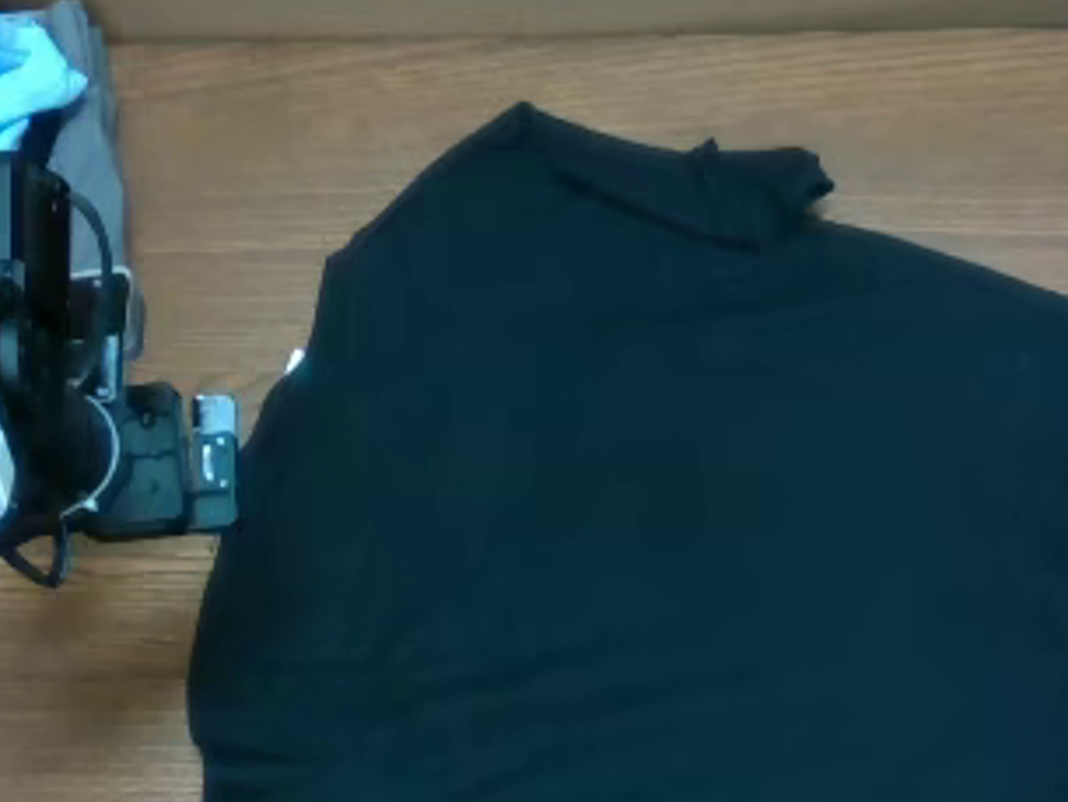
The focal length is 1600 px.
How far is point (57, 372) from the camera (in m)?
0.61
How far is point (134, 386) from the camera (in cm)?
73.4
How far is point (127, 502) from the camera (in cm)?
72.5
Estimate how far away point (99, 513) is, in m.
0.73
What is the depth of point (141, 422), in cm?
73.1
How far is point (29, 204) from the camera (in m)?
0.65
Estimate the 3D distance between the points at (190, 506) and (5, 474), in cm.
18.6
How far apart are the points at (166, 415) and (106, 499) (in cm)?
4.7
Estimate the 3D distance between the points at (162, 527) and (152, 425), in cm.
4.7
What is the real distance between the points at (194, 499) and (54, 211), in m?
0.15
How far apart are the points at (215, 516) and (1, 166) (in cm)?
18.7
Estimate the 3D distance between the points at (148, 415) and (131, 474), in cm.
2.9
